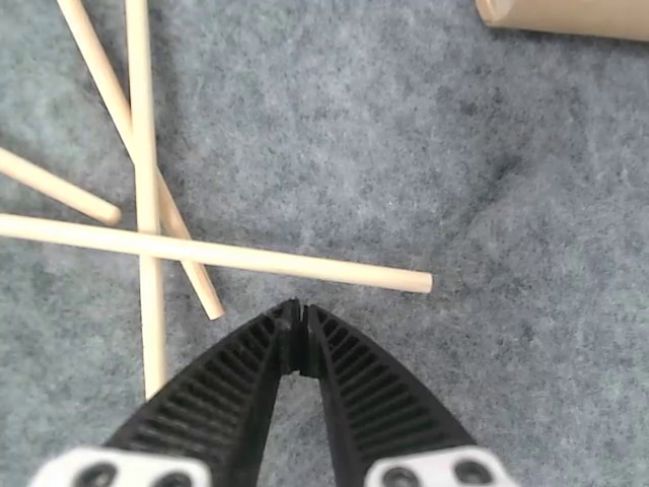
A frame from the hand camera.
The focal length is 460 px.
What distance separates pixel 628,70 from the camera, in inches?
6.5 inches
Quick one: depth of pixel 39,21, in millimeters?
128 millimeters
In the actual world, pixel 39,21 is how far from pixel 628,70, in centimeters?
19.4 centimeters
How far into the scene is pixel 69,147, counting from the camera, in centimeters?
12.9 centimeters
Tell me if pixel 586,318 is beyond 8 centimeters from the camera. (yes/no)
Yes
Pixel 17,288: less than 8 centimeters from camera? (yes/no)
No
